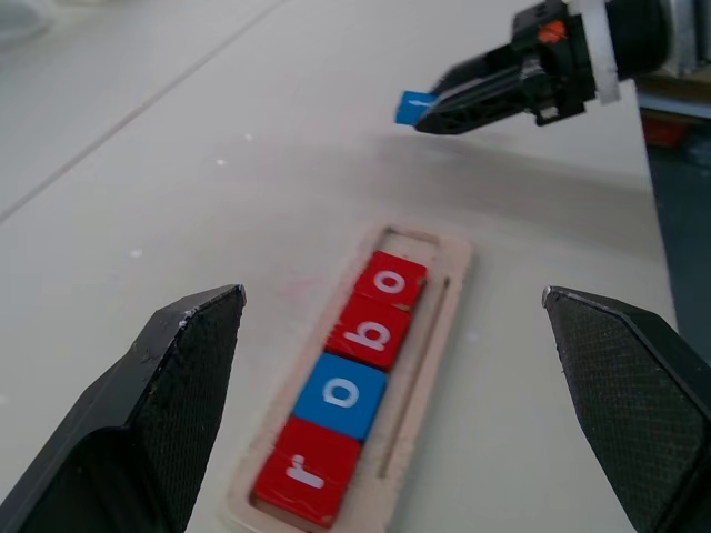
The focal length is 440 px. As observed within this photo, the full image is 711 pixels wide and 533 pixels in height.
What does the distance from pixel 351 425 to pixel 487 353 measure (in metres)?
0.074

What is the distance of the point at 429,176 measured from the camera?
0.288 meters

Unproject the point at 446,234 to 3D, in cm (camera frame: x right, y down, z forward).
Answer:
(5.2, -1.9, 25.2)

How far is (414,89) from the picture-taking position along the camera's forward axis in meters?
0.355

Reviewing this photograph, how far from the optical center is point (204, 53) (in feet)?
1.346

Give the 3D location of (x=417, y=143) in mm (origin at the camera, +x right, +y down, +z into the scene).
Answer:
(43, -88, 310)

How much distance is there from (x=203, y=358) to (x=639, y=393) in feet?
0.239

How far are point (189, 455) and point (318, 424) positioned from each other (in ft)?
0.342

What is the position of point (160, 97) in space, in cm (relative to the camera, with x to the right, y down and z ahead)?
(-16.0, -14.1, 35.7)

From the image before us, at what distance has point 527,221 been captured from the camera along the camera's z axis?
26.2cm

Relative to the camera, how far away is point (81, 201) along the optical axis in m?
0.272

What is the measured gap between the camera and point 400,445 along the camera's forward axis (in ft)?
0.560

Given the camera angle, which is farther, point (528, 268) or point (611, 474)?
point (528, 268)

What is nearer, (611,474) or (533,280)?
(611,474)

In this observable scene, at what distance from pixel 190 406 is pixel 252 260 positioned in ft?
0.570

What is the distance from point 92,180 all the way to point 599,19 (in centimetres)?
31.3

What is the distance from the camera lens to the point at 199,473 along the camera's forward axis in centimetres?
7.6

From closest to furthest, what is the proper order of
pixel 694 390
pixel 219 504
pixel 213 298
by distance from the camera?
1. pixel 694 390
2. pixel 213 298
3. pixel 219 504

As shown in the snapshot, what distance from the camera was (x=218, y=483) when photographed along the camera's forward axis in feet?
0.544

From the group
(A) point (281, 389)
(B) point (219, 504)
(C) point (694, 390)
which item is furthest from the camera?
(A) point (281, 389)

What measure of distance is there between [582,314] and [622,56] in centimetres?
21.1

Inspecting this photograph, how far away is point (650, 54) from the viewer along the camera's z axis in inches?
8.94

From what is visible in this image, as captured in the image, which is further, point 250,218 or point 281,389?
point 250,218
